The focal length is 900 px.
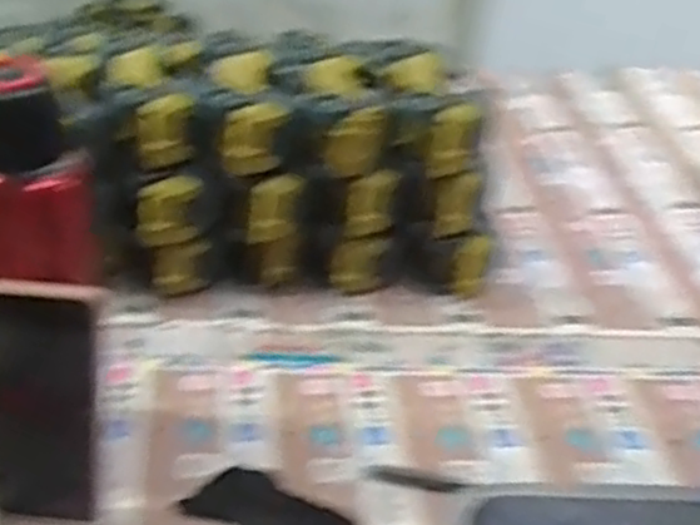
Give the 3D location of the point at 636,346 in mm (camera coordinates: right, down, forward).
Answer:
(236, 74, 795)

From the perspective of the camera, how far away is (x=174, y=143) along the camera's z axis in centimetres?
70.6

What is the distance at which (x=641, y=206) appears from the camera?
998mm

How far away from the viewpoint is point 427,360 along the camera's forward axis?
751mm

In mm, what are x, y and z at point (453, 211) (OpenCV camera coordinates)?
(83, -39, 782)

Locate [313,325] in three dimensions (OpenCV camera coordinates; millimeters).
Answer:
(-33, 55, 774)

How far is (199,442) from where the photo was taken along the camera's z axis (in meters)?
0.633

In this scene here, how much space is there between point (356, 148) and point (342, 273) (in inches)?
4.43

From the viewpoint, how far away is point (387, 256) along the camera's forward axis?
2.648 feet

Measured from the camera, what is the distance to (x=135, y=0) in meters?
1.946

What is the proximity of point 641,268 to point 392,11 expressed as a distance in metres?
1.509

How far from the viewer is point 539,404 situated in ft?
2.365

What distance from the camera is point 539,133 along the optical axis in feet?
3.734

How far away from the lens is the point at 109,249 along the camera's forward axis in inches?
30.46

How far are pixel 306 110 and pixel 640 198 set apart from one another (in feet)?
1.459

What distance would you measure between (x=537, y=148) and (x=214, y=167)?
19.65 inches

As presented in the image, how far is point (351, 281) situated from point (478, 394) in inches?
5.96

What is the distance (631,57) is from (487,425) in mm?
1723
